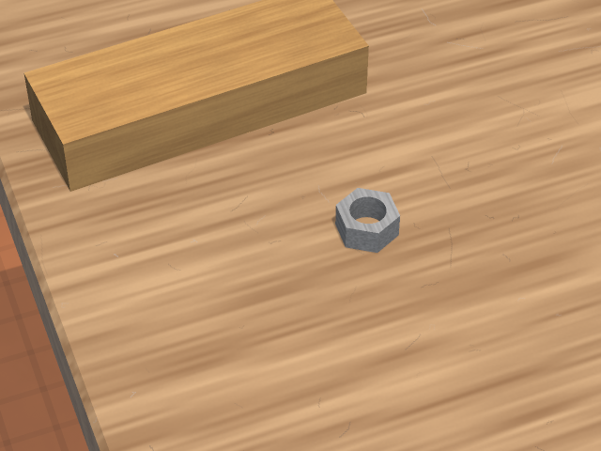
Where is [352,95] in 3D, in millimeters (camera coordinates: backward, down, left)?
(-474, -40, -16)

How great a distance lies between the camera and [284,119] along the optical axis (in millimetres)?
467

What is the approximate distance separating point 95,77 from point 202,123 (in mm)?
34

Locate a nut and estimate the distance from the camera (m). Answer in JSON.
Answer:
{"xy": [371, 209], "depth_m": 0.437}

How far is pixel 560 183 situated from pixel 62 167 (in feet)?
0.480

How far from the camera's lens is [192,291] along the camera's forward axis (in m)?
0.421

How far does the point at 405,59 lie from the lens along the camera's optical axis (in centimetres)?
48.7

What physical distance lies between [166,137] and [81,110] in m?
0.026

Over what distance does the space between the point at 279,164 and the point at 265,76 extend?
0.027m

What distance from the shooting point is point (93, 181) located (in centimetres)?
44.8

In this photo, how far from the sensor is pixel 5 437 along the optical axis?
5.023 ft

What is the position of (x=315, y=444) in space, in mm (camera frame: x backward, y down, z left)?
(-386, 56, -4)

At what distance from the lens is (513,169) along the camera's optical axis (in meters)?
0.453

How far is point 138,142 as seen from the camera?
445 millimetres

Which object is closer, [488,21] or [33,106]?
[33,106]

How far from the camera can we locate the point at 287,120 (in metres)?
0.467

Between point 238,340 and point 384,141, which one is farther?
point 384,141

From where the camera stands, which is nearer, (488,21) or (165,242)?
(165,242)
